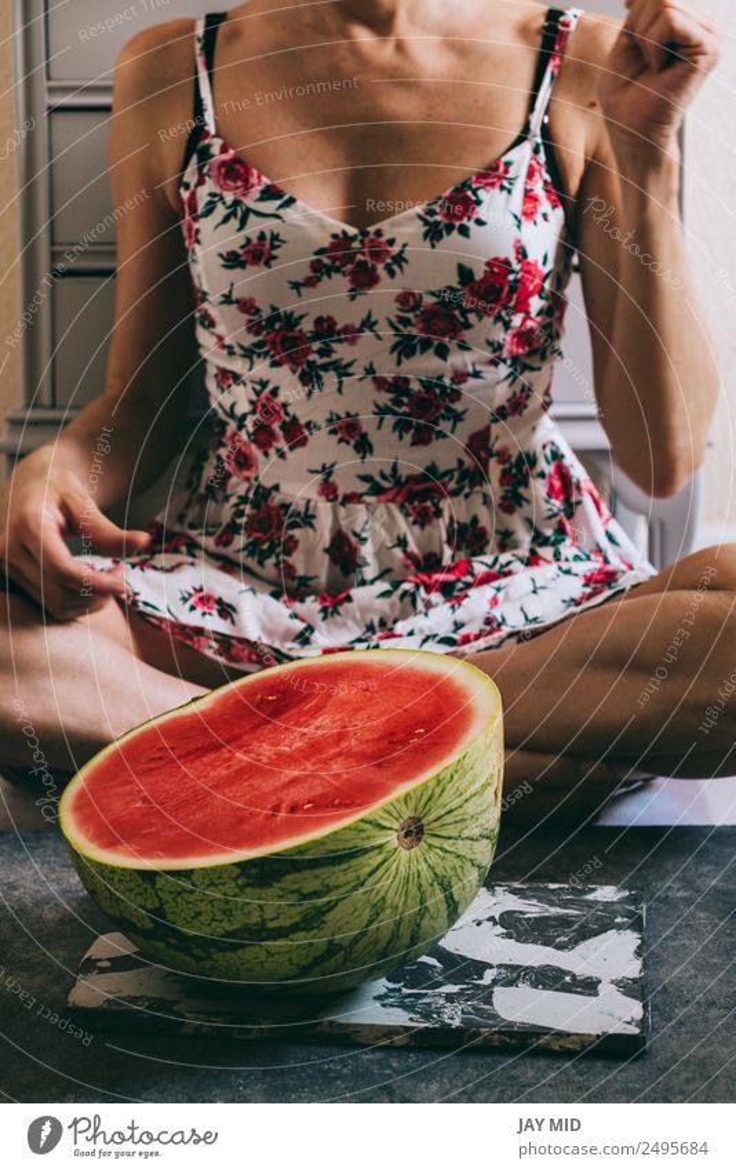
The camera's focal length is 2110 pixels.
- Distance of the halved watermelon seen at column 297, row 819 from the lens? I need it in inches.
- 44.5 inches
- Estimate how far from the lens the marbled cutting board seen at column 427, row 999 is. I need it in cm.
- 118.4 centimeters
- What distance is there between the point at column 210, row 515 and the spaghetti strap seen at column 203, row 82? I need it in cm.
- 34.2 centimeters
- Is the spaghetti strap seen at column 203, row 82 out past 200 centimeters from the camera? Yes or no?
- no
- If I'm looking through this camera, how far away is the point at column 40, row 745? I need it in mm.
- 1516 millimeters
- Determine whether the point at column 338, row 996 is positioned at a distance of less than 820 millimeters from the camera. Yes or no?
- no
